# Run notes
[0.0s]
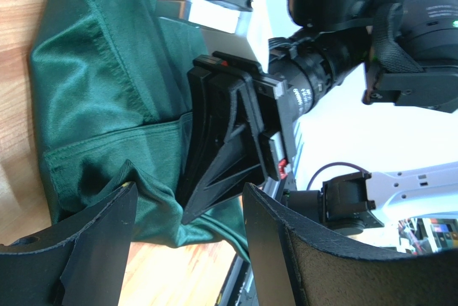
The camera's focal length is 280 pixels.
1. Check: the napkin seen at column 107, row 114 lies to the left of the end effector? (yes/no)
yes
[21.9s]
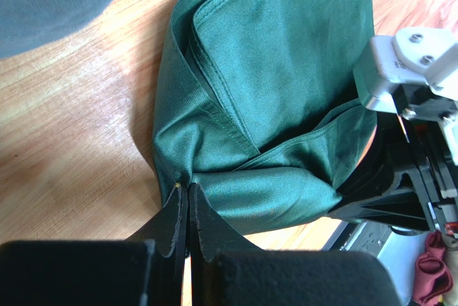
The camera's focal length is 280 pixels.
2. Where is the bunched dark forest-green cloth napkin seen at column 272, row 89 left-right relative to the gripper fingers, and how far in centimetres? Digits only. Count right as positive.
5.7
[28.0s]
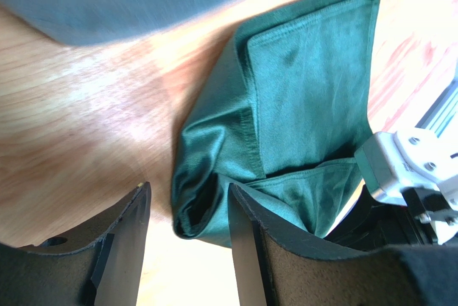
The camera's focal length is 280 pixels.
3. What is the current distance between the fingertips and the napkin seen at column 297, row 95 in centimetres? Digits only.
13.4
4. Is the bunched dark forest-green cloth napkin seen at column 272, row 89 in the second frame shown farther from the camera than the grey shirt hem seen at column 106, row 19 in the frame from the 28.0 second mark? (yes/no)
yes
